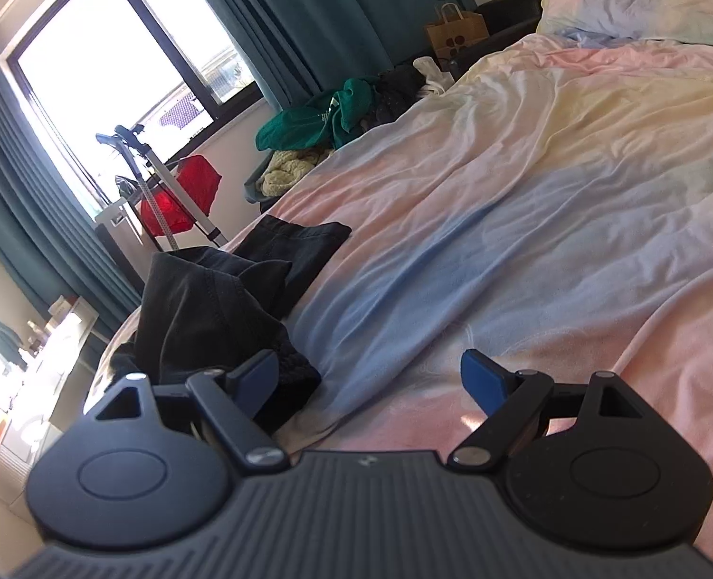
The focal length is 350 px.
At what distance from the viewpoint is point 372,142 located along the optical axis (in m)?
0.630

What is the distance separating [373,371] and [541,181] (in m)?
0.276

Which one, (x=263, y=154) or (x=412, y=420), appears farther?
(x=263, y=154)

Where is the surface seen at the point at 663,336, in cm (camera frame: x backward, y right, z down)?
(-16.5, 19.9, 3.4)

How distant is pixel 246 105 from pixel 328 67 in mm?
468

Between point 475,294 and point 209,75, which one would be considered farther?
point 209,75

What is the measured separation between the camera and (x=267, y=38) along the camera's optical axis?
4.351 ft

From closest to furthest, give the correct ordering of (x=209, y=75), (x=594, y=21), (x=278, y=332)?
1. (x=278, y=332)
2. (x=594, y=21)
3. (x=209, y=75)

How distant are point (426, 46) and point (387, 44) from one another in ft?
0.723

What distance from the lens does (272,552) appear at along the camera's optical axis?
3.7 cm

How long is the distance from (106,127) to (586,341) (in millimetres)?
2263

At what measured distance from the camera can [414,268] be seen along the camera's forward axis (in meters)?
0.352

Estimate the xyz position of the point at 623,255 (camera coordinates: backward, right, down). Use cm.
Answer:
(-22.3, 21.2, -2.4)

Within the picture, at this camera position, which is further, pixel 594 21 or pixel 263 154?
pixel 263 154

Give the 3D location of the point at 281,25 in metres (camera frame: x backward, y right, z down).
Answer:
(-1.312, -0.374, -1.247)

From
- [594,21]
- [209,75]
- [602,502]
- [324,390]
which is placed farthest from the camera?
[209,75]

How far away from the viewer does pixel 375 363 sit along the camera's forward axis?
0.291 m

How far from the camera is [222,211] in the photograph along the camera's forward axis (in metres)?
1.767

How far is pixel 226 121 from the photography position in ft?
5.291

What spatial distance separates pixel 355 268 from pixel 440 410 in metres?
0.225

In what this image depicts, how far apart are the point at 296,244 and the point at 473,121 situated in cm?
34.9

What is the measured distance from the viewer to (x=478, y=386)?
0.367 ft

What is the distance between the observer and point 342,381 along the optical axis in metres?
0.298
